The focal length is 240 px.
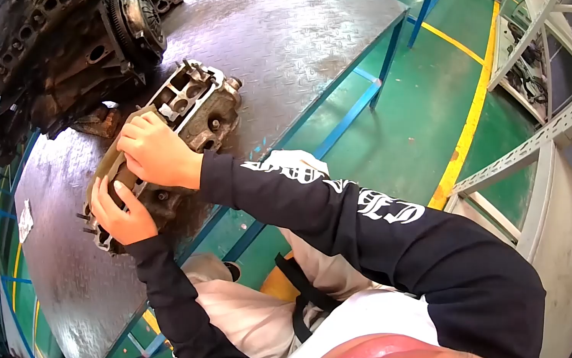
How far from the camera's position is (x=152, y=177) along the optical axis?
28.8cm

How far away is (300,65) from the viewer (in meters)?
0.522

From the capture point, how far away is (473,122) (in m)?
1.098

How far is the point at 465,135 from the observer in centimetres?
108.6

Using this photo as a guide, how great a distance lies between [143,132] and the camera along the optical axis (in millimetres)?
279

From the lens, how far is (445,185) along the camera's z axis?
3.352ft

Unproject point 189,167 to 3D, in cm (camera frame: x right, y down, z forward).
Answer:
(-13.3, -1.5, 30.5)

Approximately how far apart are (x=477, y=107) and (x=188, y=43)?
1.666 m

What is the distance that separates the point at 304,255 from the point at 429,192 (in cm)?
94.2

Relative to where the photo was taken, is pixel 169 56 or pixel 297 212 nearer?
pixel 297 212

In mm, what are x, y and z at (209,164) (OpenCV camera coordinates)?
(-102, -18, 302)

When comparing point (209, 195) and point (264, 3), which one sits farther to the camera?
point (264, 3)

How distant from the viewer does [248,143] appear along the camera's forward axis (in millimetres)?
478

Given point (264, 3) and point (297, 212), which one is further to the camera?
point (264, 3)

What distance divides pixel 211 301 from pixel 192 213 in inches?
7.13

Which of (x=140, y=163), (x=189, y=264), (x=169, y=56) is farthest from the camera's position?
(x=169, y=56)

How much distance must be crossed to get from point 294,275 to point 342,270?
0.215 meters

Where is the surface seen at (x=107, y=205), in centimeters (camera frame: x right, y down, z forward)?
(-26.6, 4.4, 27.3)

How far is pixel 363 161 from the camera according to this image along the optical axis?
1146mm

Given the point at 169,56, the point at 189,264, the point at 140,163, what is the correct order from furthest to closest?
the point at 169,56
the point at 189,264
the point at 140,163

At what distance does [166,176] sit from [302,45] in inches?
18.58

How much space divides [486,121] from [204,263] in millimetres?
1714

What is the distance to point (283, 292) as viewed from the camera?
616 mm
